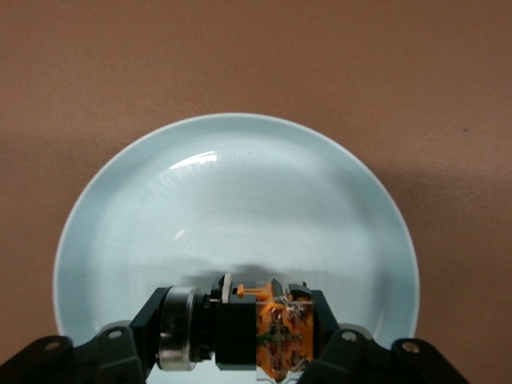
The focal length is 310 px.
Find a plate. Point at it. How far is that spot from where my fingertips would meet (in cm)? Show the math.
Where the fingertips would meet: pixel (239, 312), depth ≈ 16.4 cm
Plate: pixel (251, 196), depth ≈ 16.2 cm
Ahead = object depth − fingertip depth = 16.2 − 16.4 = -0.2 cm
Right of the fingertips ≈ 0.7 cm
Down from the fingertips ≈ -6.2 cm
Total distance = √(ahead² + right² + down²) = √((-0.2)² + 0.7² + (-6.2)²) = 6.2 cm
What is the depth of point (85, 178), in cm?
16.9
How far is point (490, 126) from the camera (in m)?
0.166
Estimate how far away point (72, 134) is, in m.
0.166
